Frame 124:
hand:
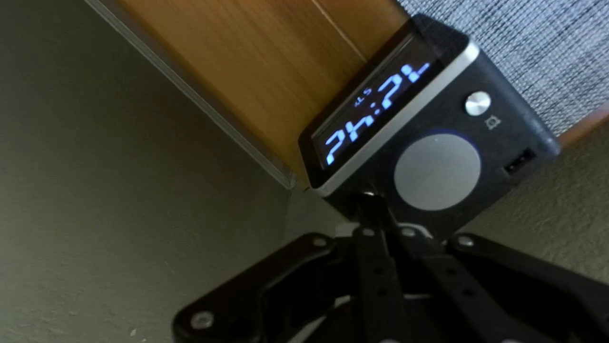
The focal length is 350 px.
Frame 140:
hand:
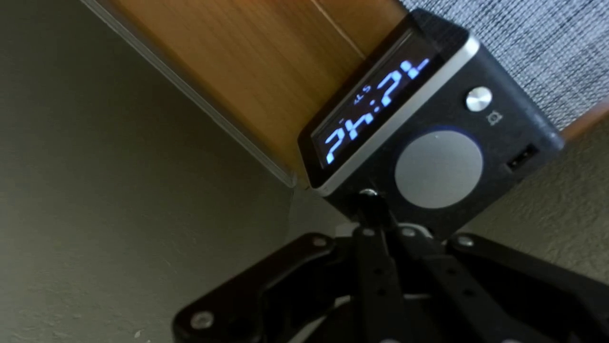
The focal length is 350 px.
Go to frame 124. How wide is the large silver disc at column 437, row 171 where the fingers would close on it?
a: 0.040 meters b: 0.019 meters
a
